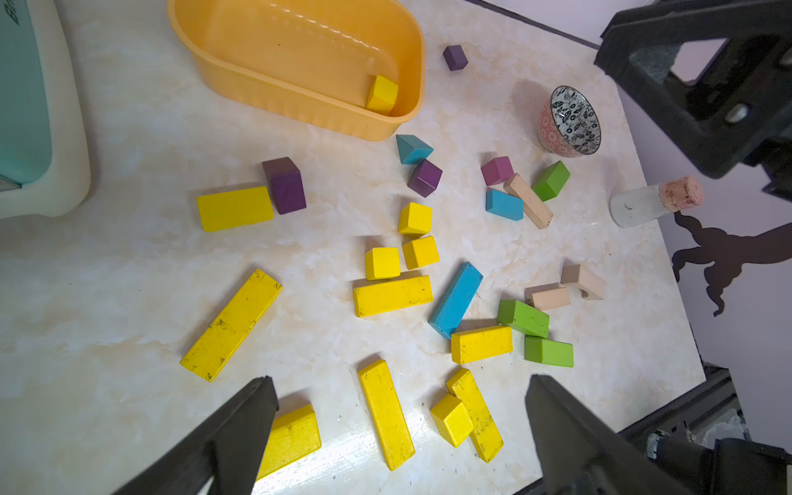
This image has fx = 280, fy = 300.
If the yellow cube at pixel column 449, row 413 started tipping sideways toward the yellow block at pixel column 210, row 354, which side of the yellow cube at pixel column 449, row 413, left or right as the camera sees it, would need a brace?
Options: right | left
left
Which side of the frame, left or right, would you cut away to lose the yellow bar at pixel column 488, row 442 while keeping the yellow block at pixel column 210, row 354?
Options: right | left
right
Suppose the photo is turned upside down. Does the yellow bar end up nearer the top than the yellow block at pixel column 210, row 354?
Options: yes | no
yes
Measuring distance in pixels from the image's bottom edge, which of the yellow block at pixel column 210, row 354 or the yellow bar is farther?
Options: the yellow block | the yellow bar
the yellow block
